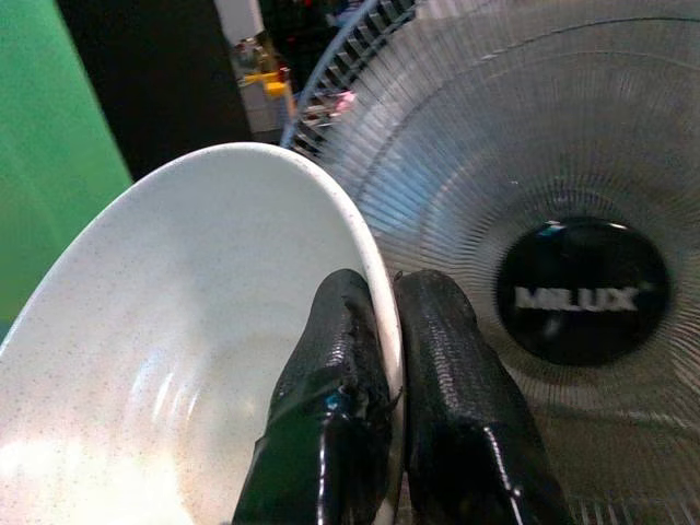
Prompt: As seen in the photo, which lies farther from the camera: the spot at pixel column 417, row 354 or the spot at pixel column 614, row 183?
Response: The spot at pixel column 614, row 183 is deeper.

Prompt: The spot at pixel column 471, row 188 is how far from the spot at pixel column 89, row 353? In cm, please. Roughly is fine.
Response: That's roughly 20 centimeters.

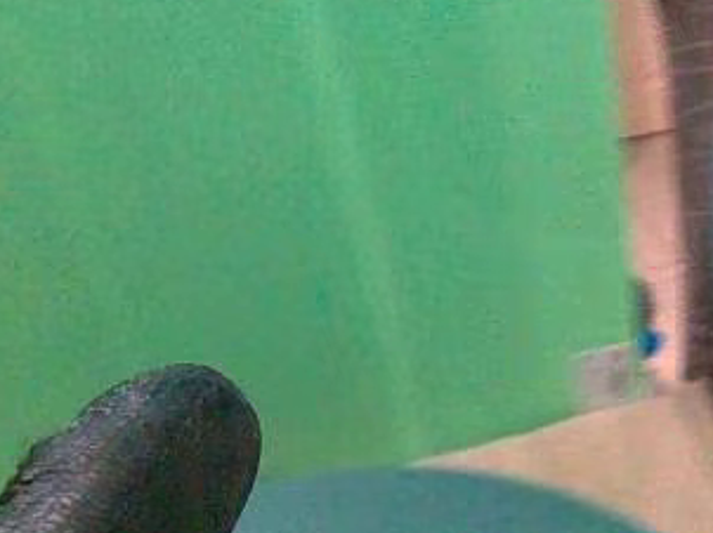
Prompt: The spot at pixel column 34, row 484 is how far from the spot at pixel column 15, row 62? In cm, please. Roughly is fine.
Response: That's roughly 21 centimeters.

